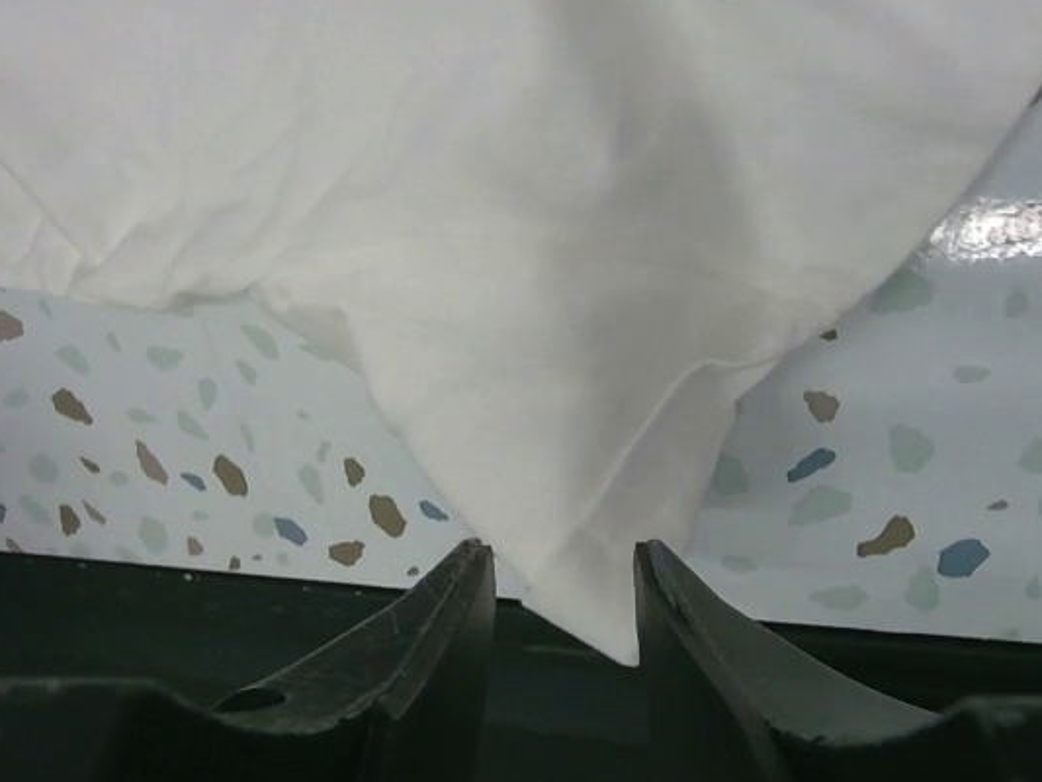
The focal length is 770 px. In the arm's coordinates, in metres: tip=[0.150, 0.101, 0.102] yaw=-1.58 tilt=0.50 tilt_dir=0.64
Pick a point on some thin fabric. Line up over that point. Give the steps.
Thin fabric: pixel (560, 202)
Where the gripper would land: (628, 438)
Error right in the image ≈ -0.028 m
Error up in the image ≈ 0.051 m
Image right, in the arm's axes = (cos(yaw), sin(yaw)) = (cos(-1.58), sin(-1.58)) = (-0.009, -1.000)
Image up, in the arm's axes = (-sin(yaw), cos(yaw)) = (1.000, -0.009)
Move = error right · image right + error up · image up = -0.028 · (-0.009, -1.000) + 0.051 · (1.000, -0.009) = (0.051, 0.028) m
Goal = tip + move = (0.150, 0.101) + (0.051, 0.028) = (0.201, 0.129) m
Length of the move = √(0.051² + 0.028²) = 0.058 m
Lined up before the move (within 0.02 m)? 0.058 ≥ 0.02, so no
